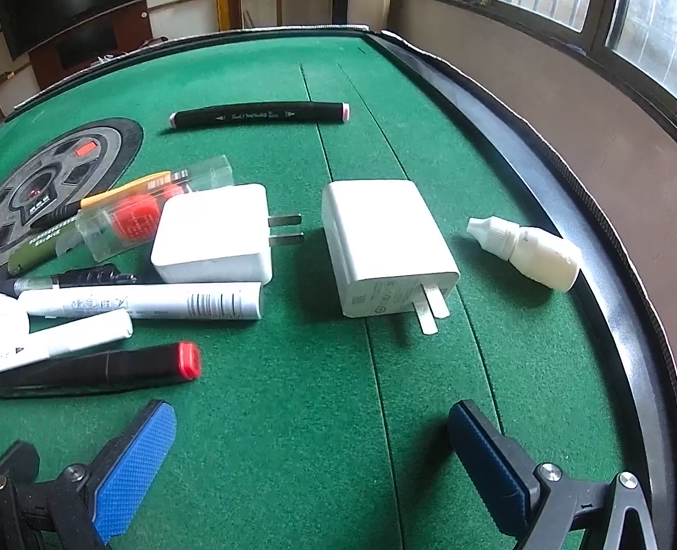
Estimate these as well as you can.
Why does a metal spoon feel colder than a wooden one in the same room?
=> Metal conducts heat away from your hand faster than wood does.
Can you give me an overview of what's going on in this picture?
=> A gripper with two blue-padded fingers reaches in over a table covered in green felt. Two white plug-in adapters sit near the middle, with pens and markers gathered on the left and a small container lying on the right. A wall with windows is visible in the background.
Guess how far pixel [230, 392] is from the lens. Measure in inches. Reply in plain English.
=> Pixel [230, 392] is at a depth of 4.3 in.
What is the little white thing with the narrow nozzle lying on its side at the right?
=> A small dropper bottle
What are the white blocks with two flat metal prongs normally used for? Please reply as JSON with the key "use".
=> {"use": "plugging into a wall socket to charge electronic devices"}
